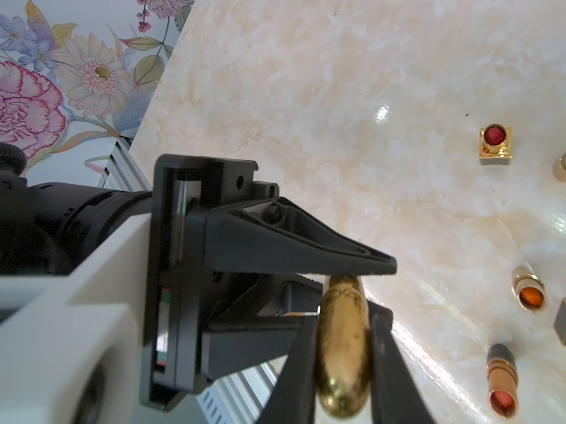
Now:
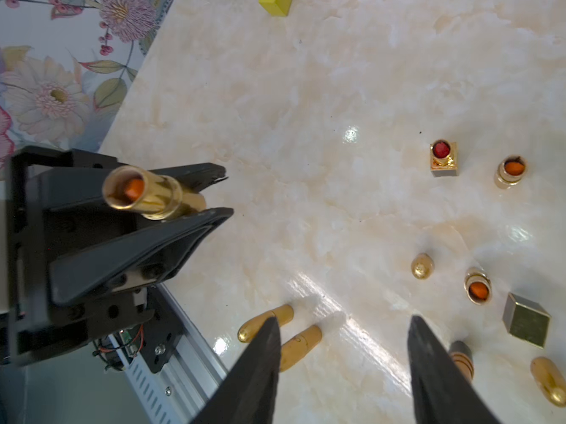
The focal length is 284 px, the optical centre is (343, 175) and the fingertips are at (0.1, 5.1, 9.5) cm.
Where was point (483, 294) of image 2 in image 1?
[536, 301]
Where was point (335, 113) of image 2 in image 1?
[371, 92]
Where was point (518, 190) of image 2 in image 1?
out of view
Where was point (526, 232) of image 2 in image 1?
out of view
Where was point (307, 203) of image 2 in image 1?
[338, 187]
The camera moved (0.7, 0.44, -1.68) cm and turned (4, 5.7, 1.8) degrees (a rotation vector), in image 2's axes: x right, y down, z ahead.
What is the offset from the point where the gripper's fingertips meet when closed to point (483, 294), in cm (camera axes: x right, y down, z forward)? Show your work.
Same point in image 1: (536, 301)
Lens distortion: small
With the camera's turn undone = (536, 301) rotated by (-4, -5.7, -1.8) degrees = (506, 311)
Shift in x = 506 - 483 = 23 px
Pixels from centre = 506 - 343 = 163 px
Depth = (focal length · move right - pixels from centre · move ahead) / shift = (284 · 0.7 - 163 · (-1.68)) / 23 = (198.8 - (-273.84)) / 23 = 472.64 / 23 = 20.5 cm
Right of the camera ≈ 10.2 cm
Down from the camera ≈ 8.1 cm
Offset = (right, down, depth) - fingertips = (10.2, 8.1, 20.5) - (0.1, 5.1, 9.5) = (10.1, 3.0, 11.0) cm
Is that point where the fingertips would close? no
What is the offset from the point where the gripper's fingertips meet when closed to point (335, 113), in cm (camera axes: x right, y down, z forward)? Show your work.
Same point in image 1: (371, 92)
Lens distortion: small
With the camera's turn undone = (371, 92) rotated by (-4, -5.7, -1.8) degrees = (340, 113)
Shift in x = 340 - 335 = 5 px, too small to triangulate
Depth by eye ≈ 33.7 cm
Right of the camera ≈ -0.9 cm
Down from the camera ≈ -6.8 cm
Offset = (right, down, depth) - fingertips = (-0.9, -6.8, 33.7) - (0.1, 5.1, 9.5) = (-1.0, -11.9, 24.2) cm
Is that point where the fingertips would close? no
